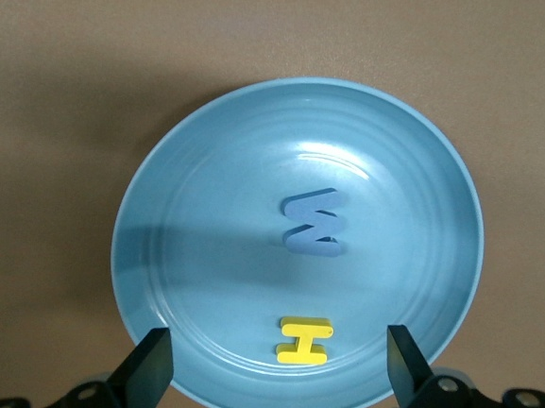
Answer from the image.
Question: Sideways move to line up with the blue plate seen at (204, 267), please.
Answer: left by 45 mm

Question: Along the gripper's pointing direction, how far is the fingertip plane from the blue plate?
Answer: 44 mm

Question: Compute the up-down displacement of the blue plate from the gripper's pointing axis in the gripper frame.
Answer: up by 16 mm

